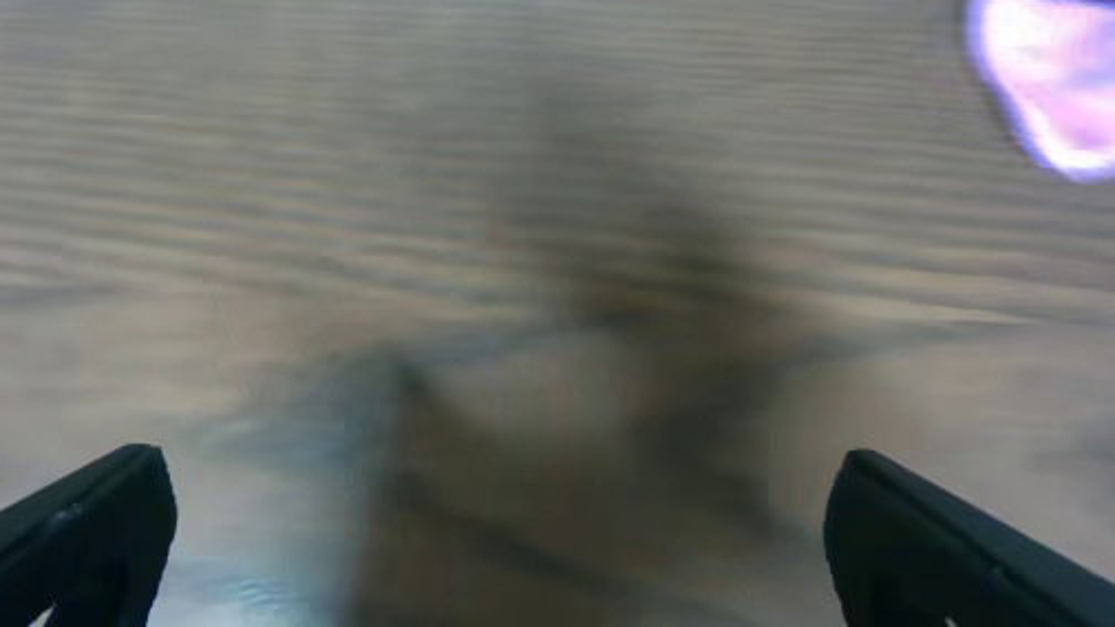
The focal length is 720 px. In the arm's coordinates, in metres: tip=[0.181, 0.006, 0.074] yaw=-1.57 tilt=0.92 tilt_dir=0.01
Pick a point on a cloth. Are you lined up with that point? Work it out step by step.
Cloth: at (1082, 7)
Spot straight below the gripper: (487, 533)
Gap right in the picture ~ 0.193 m
Gap up in the picture ~ 0.159 m
Picture right, in the arm's axes = (cos(yaw), sin(yaw)) = (cos(-1.57), sin(-1.57)) = (0.001, -1.000)
Picture up, in the arm's axes = (-sin(yaw), cos(yaw)) = (1.000, 0.001)
Move = gap right * picture right + gap up * picture up = 0.193 * (0.001, -1.000) + 0.159 * (1.000, 0.001) = (0.159, -0.193) m
New position = tip + move = (0.181, 0.006) + (0.159, -0.193) = (0.340, -0.187) m
Length of the move = sqrt(0.159**2 + (-0.193)**2) = 0.250 m
Lined up (within 0.02 m)? 0.250 >= 0.02, so no
